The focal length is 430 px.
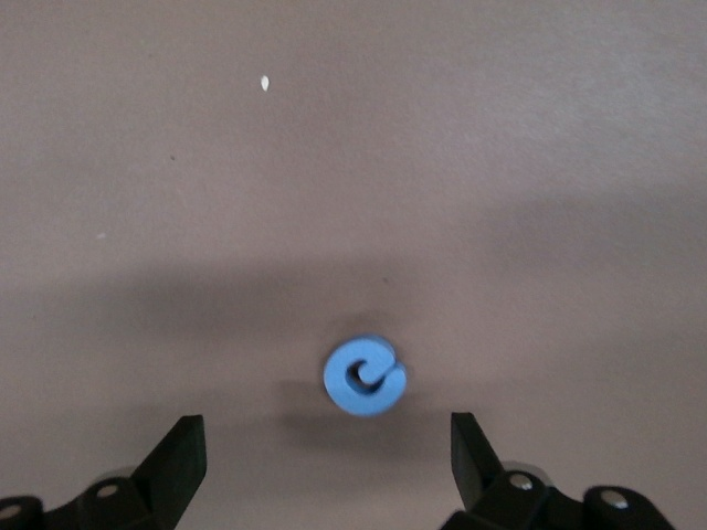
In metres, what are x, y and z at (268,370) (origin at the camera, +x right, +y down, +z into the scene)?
(-0.037, 0.044, 0.181)

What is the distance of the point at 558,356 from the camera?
172mm

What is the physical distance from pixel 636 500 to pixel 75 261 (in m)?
0.209

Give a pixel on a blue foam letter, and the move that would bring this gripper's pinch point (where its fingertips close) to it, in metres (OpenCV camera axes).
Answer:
[363, 378], offset (0.014, -0.015, 0.007)

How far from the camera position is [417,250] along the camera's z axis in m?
0.170

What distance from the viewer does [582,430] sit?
0.175 meters

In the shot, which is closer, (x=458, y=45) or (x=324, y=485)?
(x=458, y=45)

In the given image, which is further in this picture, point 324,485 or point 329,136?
point 324,485

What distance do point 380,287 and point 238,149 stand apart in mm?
79

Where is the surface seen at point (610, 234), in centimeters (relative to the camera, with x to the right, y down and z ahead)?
(9.8, -1.2, 16.4)

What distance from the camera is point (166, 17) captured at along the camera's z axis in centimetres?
16.5

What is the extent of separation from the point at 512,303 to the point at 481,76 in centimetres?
8.8

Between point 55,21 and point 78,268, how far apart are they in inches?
3.91

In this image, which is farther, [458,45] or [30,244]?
[30,244]

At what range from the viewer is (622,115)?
0.158 meters

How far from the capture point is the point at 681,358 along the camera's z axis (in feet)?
0.554

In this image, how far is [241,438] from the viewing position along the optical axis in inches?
7.36

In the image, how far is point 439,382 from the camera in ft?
0.580
